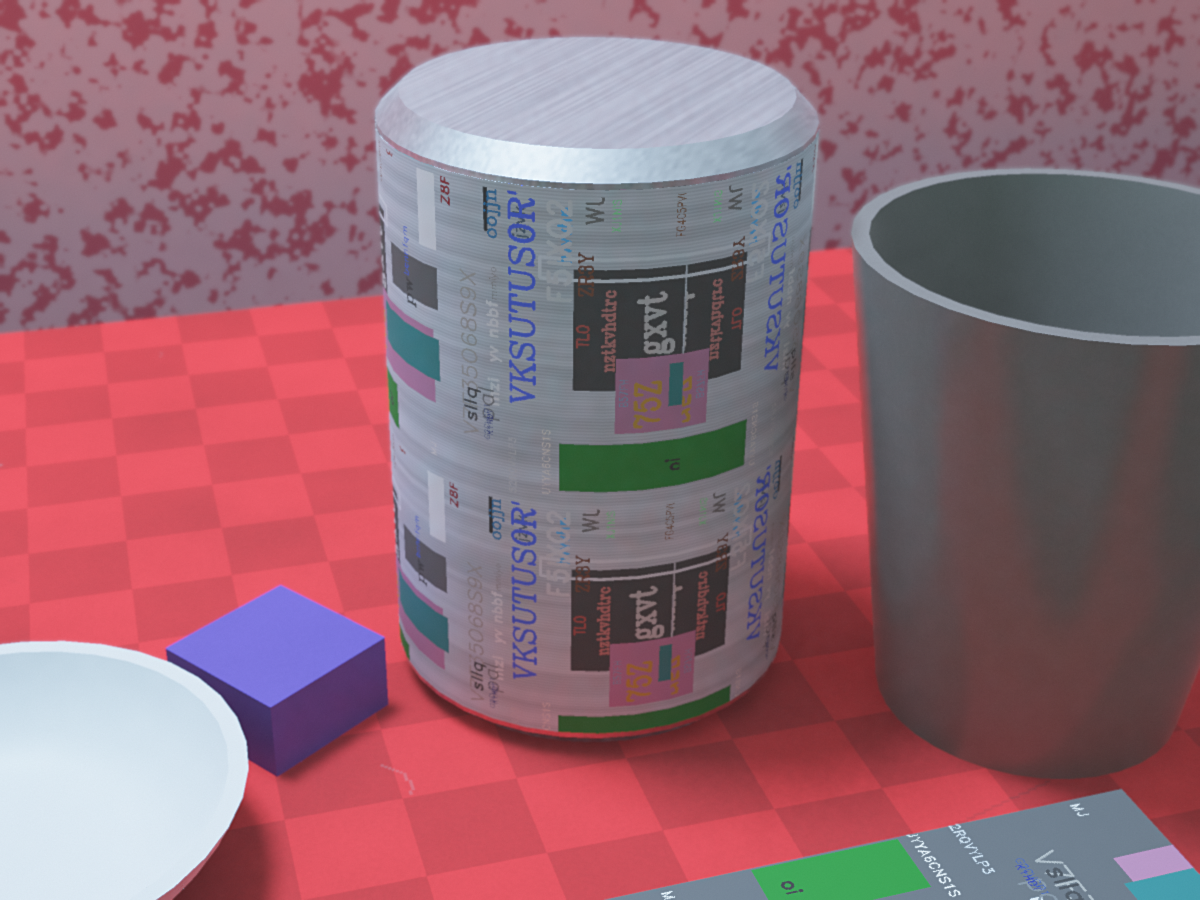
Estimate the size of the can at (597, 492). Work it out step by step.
True size ≈ 12.6 cm
Edges: (597, 37), (597, 741)
Size in pixels = 741 - 37 = 704 px
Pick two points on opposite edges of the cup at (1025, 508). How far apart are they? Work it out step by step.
True size ≈ 11.0 cm
Edges: (1025, 168), (1025, 775)
Size in pixels = 775 - 168 = 607 px
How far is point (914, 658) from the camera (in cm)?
30.2
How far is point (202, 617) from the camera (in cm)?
34.1
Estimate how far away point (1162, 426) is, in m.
0.256
